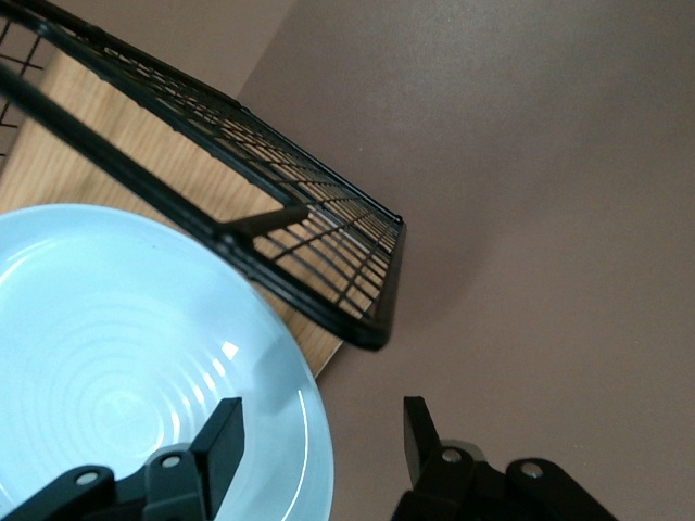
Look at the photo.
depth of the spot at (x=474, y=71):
28.5 centimetres
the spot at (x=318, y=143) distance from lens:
30.9 centimetres
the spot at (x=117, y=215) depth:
14.2 centimetres
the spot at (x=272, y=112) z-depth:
30.9 centimetres
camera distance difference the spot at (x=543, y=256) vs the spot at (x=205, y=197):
14.3 centimetres
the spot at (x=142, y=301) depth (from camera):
16.0 centimetres
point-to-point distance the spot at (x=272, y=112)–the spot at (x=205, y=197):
17.6 centimetres
